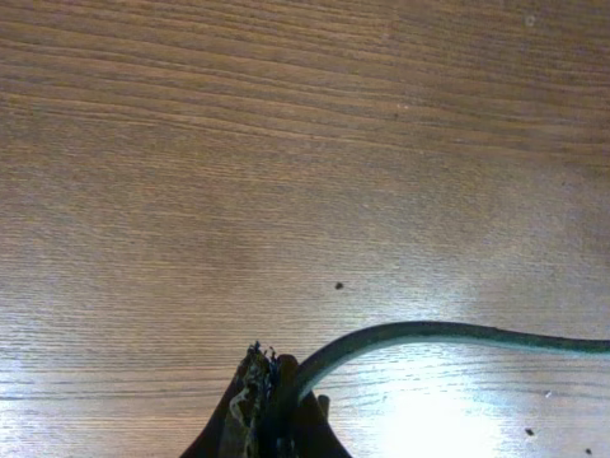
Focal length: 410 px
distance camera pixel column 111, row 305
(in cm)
Roughly 22.2cm from the viewpoint.
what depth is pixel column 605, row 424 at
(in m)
0.323m or so.
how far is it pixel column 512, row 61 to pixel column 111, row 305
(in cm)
About 25.3cm.
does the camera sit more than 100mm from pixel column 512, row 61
yes
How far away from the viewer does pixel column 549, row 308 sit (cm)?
Somewhere near 27.8cm.
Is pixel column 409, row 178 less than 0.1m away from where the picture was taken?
no
